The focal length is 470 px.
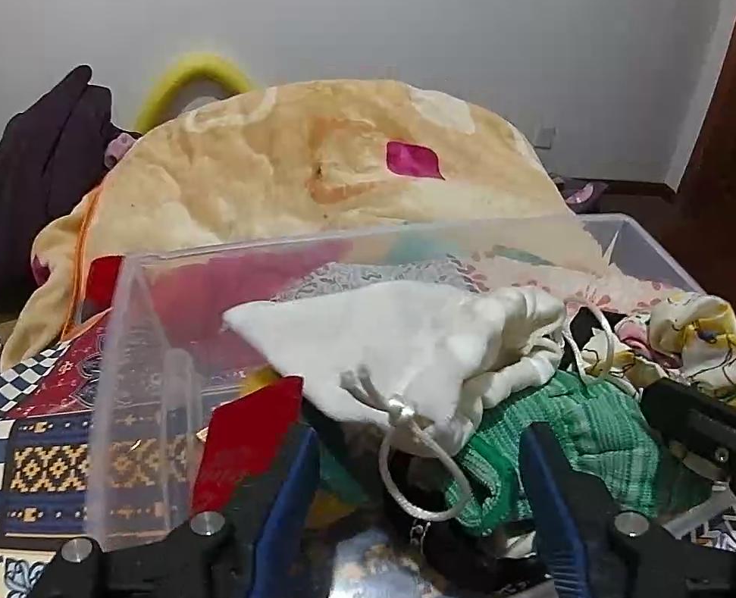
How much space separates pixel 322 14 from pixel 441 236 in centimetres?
132.3

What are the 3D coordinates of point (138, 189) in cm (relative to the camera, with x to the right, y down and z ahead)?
(-32.5, -15.4, 58.7)

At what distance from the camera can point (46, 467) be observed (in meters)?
0.180

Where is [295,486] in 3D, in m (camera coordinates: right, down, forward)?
(-0.016, 0.040, 0.094)

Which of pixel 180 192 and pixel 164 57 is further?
pixel 164 57

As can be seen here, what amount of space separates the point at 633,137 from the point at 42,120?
2.160 m

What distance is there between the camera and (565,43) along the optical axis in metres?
1.433

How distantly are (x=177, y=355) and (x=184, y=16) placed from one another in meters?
1.327

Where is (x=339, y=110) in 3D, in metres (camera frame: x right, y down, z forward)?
(-0.048, -0.289, 0.676)

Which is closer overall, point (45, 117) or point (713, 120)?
point (45, 117)

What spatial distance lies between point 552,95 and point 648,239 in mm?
1655

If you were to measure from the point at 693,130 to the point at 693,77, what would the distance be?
0.899 feet

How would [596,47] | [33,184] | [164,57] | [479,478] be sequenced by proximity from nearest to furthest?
[479,478], [33,184], [164,57], [596,47]

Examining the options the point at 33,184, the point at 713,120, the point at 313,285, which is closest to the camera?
the point at 313,285

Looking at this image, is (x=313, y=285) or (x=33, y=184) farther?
(x=33, y=184)

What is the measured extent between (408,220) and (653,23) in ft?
5.798

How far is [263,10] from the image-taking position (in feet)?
3.848

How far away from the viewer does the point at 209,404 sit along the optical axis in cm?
21.4

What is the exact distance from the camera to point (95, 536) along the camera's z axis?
0.093 m

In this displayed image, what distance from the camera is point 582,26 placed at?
4.557ft

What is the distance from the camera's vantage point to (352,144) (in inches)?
25.79

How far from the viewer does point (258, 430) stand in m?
0.133

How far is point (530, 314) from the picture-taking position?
0.510 feet
